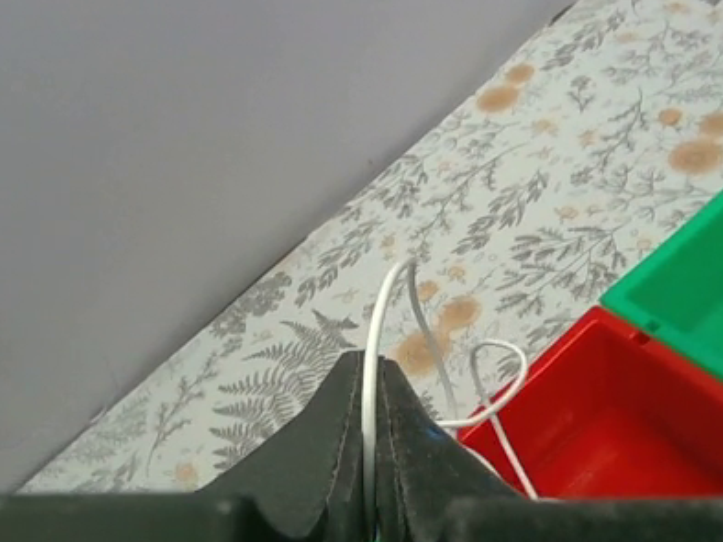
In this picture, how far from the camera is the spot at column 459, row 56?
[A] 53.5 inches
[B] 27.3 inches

[B] 27.3 inches

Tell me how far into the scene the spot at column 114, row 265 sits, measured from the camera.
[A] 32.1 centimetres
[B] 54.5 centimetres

[B] 54.5 centimetres

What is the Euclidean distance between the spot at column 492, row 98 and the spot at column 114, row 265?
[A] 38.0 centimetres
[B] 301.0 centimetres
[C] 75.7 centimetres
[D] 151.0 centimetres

[A] 38.0 centimetres

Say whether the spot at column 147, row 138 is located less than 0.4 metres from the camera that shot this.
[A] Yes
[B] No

[B] No

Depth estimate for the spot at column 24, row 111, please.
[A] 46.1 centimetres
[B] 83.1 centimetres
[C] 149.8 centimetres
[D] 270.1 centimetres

[A] 46.1 centimetres

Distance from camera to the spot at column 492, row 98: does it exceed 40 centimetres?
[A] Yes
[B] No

[A] Yes

